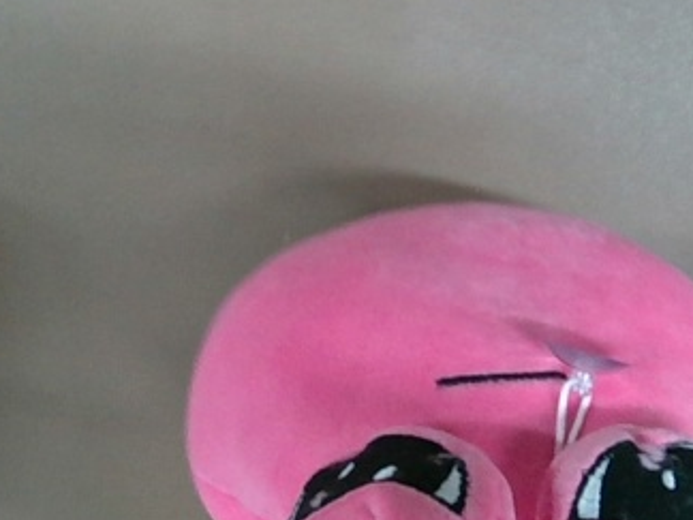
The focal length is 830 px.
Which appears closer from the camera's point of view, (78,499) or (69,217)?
(69,217)

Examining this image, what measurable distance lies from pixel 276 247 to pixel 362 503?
10.15 inches

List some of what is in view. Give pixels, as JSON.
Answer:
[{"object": "toy", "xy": [473, 332]}]

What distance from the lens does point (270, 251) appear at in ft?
1.329

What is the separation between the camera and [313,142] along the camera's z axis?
391 mm

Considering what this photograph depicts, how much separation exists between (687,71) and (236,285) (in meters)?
0.232

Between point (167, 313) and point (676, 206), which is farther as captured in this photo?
point (167, 313)

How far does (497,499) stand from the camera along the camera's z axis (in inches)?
6.42

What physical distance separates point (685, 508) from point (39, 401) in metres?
0.361

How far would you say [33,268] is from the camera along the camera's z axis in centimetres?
42.8

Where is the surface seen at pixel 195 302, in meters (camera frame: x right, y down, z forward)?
(-0.073, 0.021, 0.417)

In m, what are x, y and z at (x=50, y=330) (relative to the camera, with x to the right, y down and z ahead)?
(-0.147, 0.036, 0.434)

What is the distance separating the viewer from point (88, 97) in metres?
0.405

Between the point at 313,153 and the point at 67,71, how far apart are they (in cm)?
12.0

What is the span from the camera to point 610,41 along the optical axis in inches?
14.08

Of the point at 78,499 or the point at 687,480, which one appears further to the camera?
the point at 78,499

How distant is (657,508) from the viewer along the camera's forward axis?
16.1cm

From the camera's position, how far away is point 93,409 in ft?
1.440
